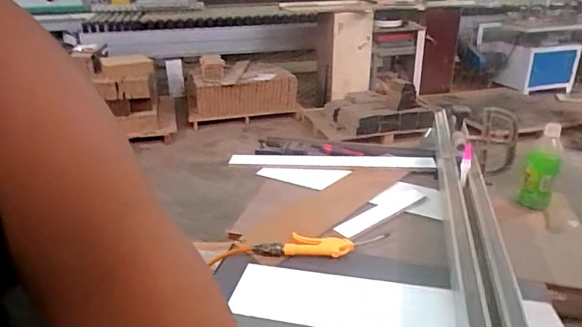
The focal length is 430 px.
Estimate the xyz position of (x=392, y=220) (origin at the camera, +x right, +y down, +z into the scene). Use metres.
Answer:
(0.230, 0.130, 0.987)

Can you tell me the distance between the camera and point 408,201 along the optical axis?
1.055 meters

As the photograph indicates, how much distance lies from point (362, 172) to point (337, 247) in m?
0.384

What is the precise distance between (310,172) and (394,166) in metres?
0.237

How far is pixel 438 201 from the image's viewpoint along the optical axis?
1044 millimetres

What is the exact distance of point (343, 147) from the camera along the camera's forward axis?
1311 millimetres

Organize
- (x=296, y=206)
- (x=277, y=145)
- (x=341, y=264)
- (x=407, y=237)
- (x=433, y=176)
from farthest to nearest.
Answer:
(x=277, y=145), (x=433, y=176), (x=296, y=206), (x=407, y=237), (x=341, y=264)

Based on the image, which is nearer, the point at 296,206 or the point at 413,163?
the point at 296,206

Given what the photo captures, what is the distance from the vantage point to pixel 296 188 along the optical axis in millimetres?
1138

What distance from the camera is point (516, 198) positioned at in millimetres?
1117

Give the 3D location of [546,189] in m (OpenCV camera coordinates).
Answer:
(0.580, 0.059, 0.989)

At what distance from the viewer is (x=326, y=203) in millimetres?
1070

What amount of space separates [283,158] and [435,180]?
42.9 cm

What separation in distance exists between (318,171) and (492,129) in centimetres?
45.4

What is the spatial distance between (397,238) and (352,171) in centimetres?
31.6

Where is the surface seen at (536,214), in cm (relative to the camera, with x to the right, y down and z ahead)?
(56.4, 11.8, 100.0)

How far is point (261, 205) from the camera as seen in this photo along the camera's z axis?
1076 millimetres

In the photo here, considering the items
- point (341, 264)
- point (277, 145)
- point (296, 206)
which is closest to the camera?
point (341, 264)

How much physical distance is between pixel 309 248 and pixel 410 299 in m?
0.213

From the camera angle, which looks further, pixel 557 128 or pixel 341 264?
pixel 557 128

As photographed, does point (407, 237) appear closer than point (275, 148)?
Yes

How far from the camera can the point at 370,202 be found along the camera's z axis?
1.056 meters

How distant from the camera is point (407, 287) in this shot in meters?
0.785
